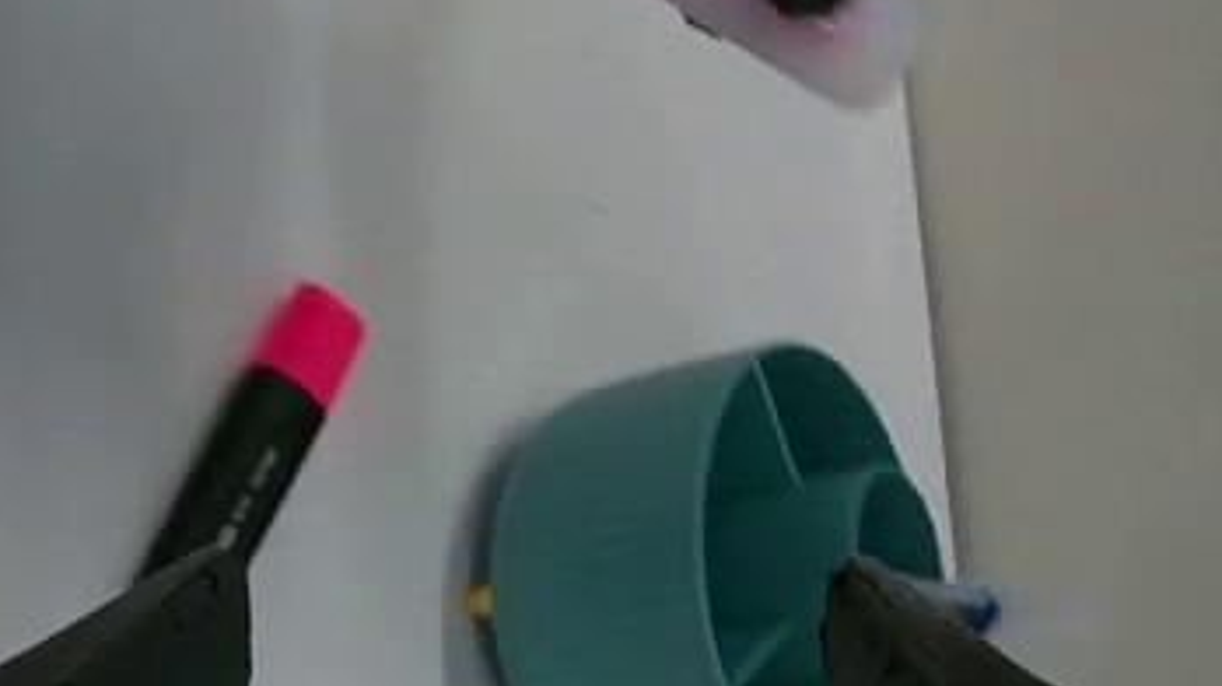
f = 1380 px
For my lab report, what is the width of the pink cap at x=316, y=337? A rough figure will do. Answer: Close to 1 inch.
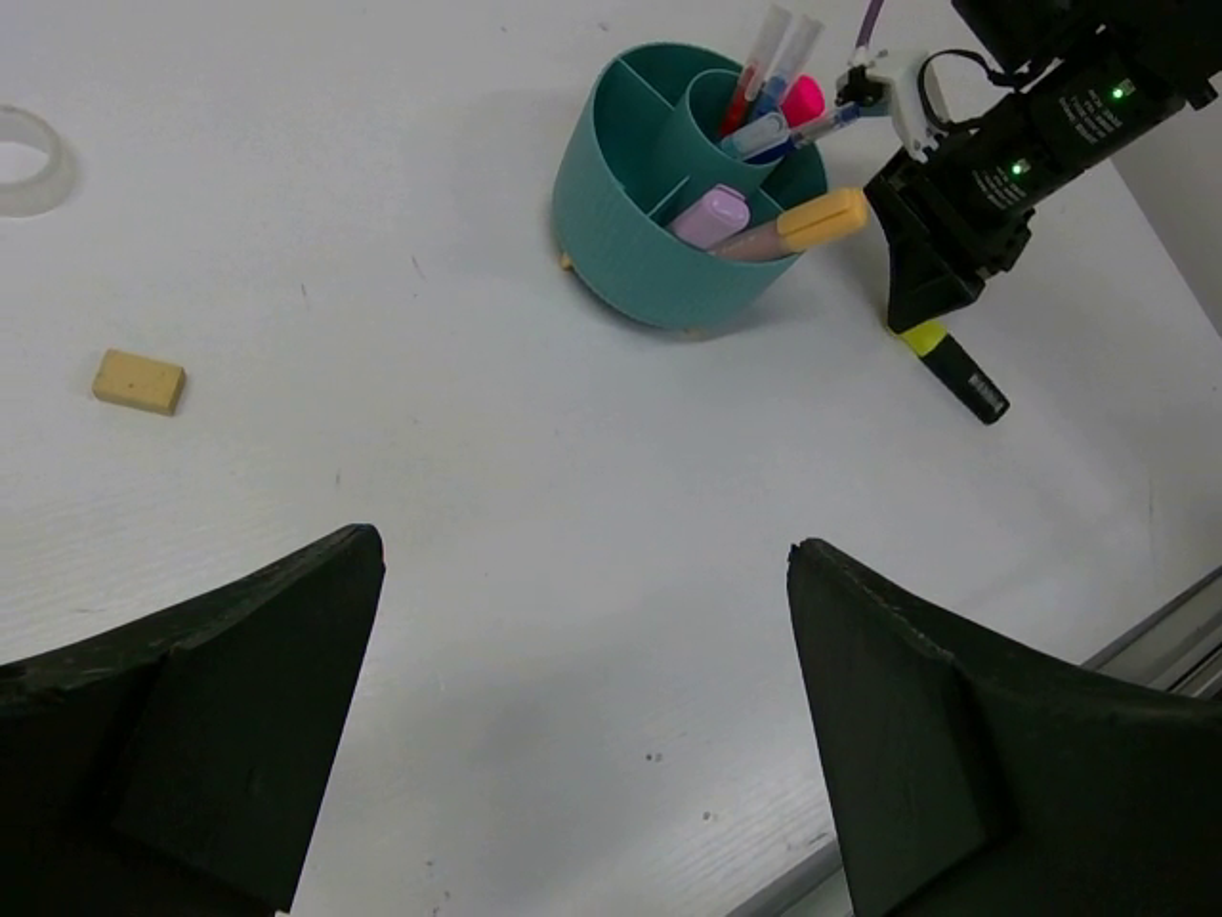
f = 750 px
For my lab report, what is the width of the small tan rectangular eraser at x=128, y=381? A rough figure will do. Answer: Close to 1 inch.
